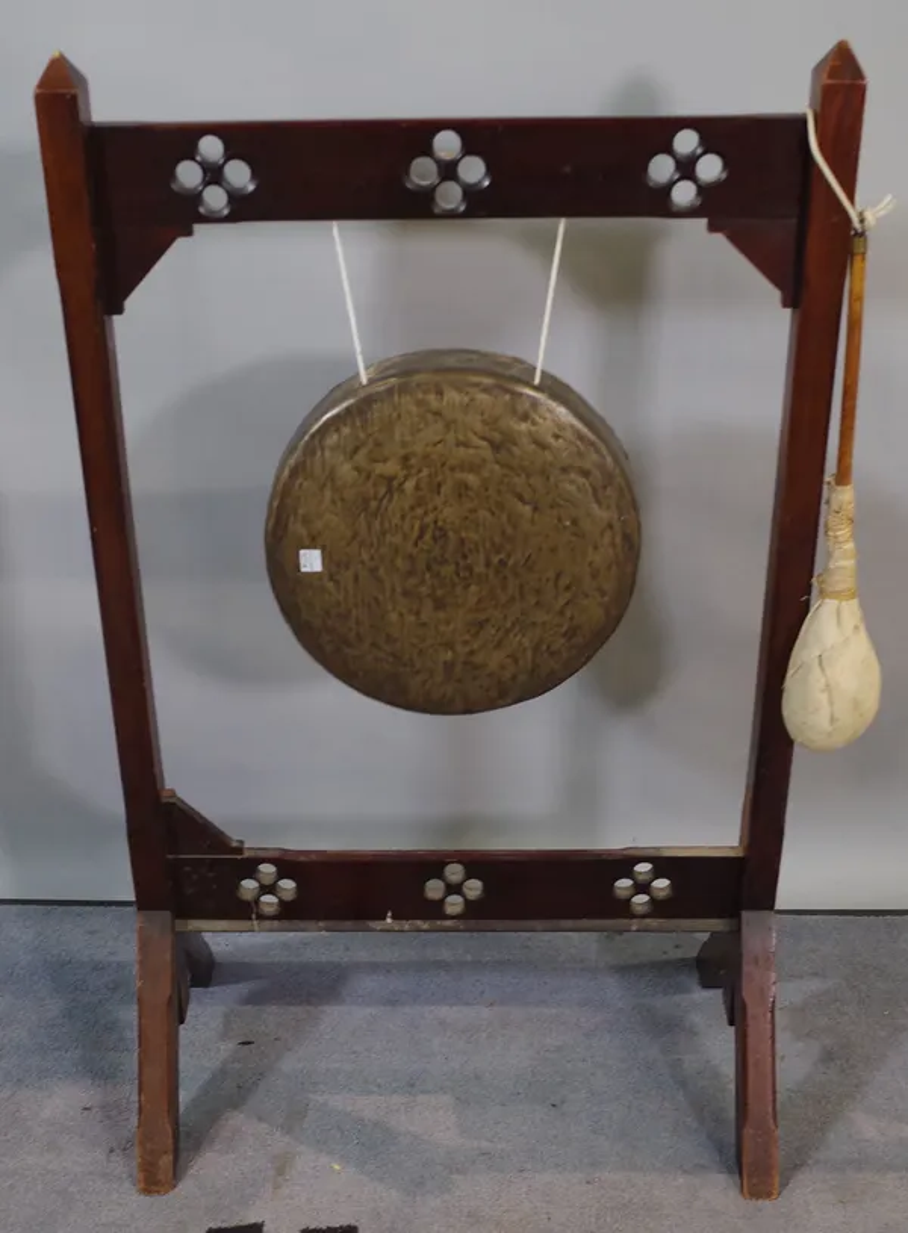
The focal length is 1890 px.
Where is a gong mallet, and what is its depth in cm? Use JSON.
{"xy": [837, 607], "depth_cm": 202.4}
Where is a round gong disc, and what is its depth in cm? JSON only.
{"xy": [453, 533], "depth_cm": 200.4}
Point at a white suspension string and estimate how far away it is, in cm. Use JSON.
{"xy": [550, 301], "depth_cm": 197.1}
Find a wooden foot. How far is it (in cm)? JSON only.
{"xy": [755, 1058], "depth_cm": 220.6}
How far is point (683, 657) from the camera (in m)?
2.50
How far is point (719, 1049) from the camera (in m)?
2.40
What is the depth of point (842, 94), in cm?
183.7
